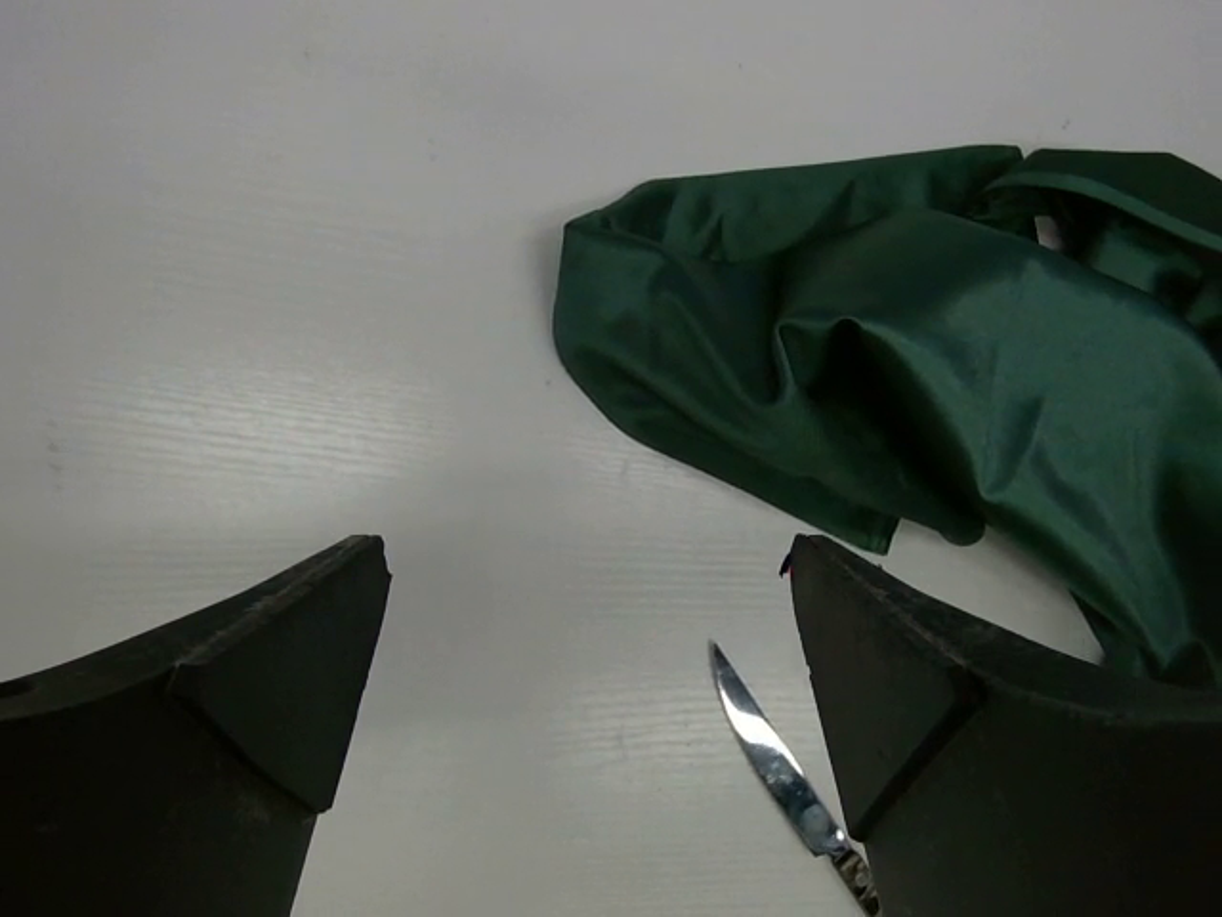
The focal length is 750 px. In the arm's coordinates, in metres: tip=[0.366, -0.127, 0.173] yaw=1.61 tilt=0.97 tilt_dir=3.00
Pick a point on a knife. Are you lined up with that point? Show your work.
Knife: pixel (770, 755)
Where the gripper would land, going straight down: (499, 530)
Error right in the image ~ 0.122 m
Error up in the image ~ -0.103 m
Image right, in the arm's axes = (cos(yaw), sin(yaw)) = (cos(1.61), sin(1.61)) = (-0.039, 0.999)
Image up, in the arm's axes = (-sin(yaw), cos(yaw)) = (-0.999, -0.039)
Move = error right * image right + error up * image up = 0.122 * (-0.039, 0.999) + (-0.103) * (-0.999, -0.039) = (0.098, 0.126) m
Target = tip + move = (0.366, -0.127) + (0.098, 0.126) = (0.464, -0.001) m
Distance to move = sqrt(0.098**2 + 0.126**2) = 0.160 m
Lined up (within 0.02 m)? 0.160 >= 0.02, so no
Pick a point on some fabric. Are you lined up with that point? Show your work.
Fabric: pixel (854, 339)
Where the gripper would land, going straight down: (499, 530)
Error right in the image ~ 0.117 m
Error up in the image ~ 0.068 m
Image right, in the arm's axes = (cos(yaw), sin(yaw)) = (cos(1.61), sin(1.61)) = (-0.039, 0.999)
Image up, in the arm's axes = (-sin(yaw), cos(yaw)) = (-0.999, -0.039)
Move = error right * image right + error up * image up = 0.117 * (-0.039, 0.999) + 0.068 * (-0.999, -0.039) = (-0.072, 0.114) m
Target = tip + move = (0.366, -0.127) + (-0.072, 0.114) = (0.294, -0.013) m
Distance to move = sqrt((-0.072)**2 + 0.114**2) = 0.135 m
Lined up (within 0.02 m)? 0.135 >= 0.02, so no
